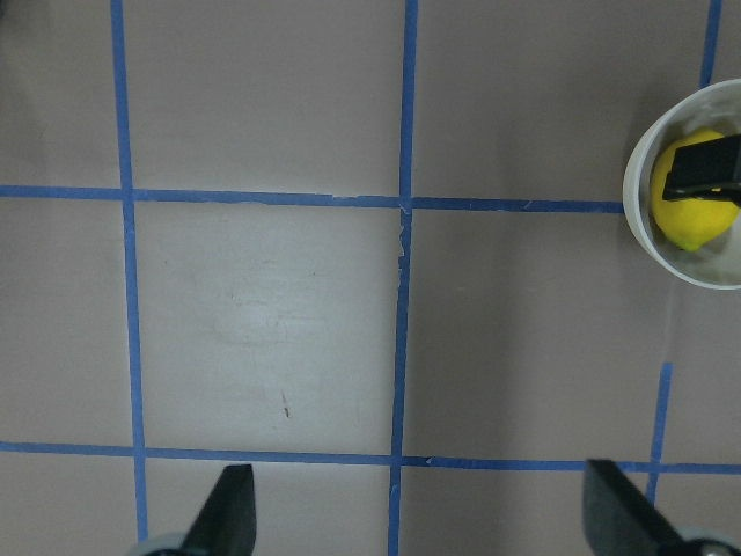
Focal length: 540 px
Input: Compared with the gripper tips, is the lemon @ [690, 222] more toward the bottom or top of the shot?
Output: Top
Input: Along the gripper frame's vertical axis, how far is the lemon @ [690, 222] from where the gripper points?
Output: 72 mm up
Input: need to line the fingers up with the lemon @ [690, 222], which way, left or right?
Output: right
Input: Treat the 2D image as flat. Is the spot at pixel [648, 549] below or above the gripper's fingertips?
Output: Below
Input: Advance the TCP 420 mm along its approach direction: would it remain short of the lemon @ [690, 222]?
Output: No
